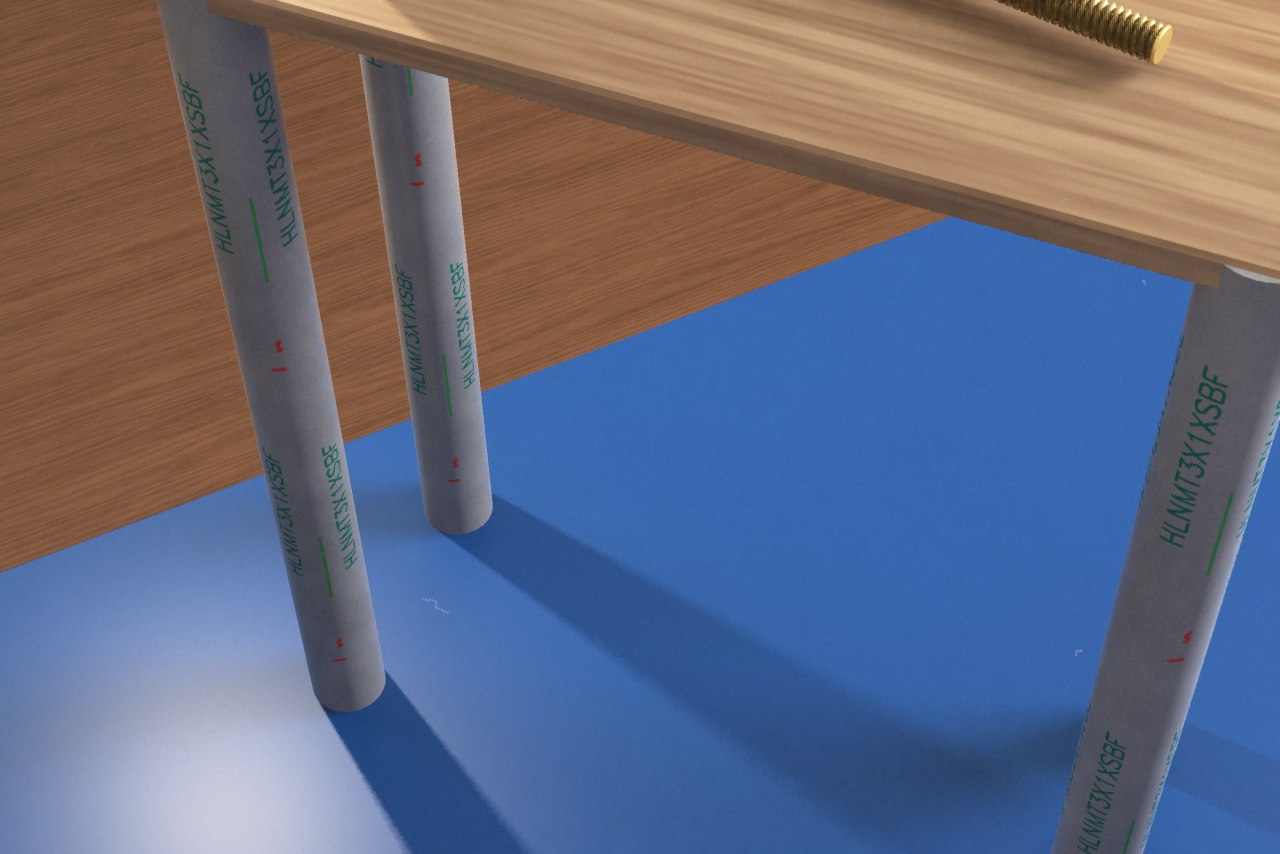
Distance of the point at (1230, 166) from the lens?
38.3cm
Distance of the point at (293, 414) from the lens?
51.9cm
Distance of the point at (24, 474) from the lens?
181.3cm
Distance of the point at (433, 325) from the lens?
58.8cm
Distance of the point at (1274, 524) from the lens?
65.5cm
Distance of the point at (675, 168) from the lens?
205.7cm
